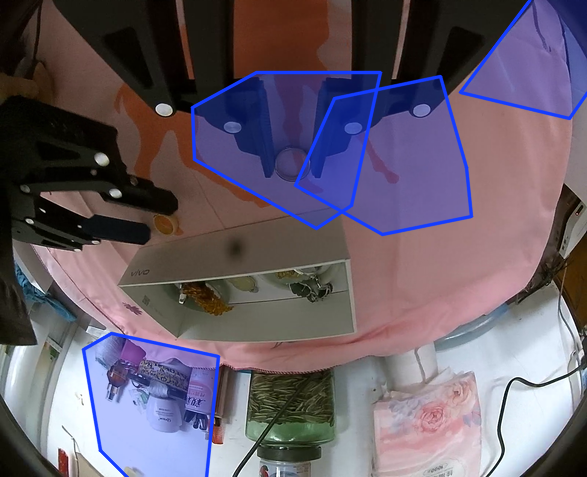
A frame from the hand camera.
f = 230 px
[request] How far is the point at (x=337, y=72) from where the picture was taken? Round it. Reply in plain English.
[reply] Roughly 10 cm from the viewpoint.
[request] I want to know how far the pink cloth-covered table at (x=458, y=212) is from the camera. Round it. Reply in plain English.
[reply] About 14 cm.
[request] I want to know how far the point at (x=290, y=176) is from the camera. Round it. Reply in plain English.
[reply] The depth is 14 cm.
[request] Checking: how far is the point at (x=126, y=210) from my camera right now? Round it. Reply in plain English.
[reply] The depth is 15 cm.
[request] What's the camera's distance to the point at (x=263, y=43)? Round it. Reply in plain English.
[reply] Roughly 9 cm.
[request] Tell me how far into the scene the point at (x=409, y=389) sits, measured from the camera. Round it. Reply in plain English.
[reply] I'd say 18 cm.
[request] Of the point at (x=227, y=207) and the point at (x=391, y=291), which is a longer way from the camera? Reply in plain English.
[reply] Looks like the point at (x=391, y=291).
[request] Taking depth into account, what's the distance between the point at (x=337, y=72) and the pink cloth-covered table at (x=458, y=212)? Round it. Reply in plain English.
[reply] 14 cm or so.
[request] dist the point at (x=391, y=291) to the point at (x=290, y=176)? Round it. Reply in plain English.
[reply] Around 15 cm.
